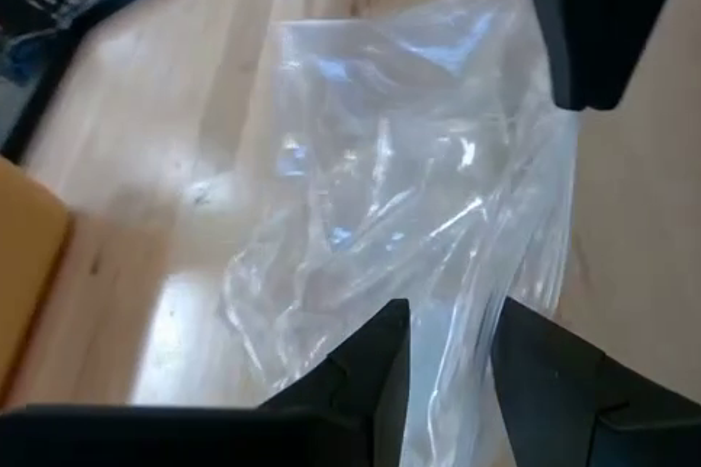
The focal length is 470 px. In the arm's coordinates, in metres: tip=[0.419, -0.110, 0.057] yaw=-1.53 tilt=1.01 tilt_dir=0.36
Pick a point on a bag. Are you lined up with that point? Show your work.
Bag: at (412, 219)
Going straight down, the gripper lands at: (515, 386)
Error right in the picture ≈ -0.032 m
Error up in the picture ≈ 0.073 m
Picture right, in the arm's axes = (cos(yaw), sin(yaw)) = (cos(-1.53), sin(-1.53)) = (0.041, -0.999)
Picture up, in the arm's axes = (-sin(yaw), cos(yaw)) = (0.999, 0.041)
Move = error right · picture right + error up · picture up = -0.032 · (0.041, -0.999) + 0.073 · (0.999, 0.041) = (0.072, 0.035) m
Target = tip + move = (0.419, -0.110) + (0.072, 0.035) = (0.491, -0.075) m
Length of the move = √(0.072² + 0.035²) = 0.080 m
Lined up (within 0.02 m)? 0.080 ≥ 0.02, so no
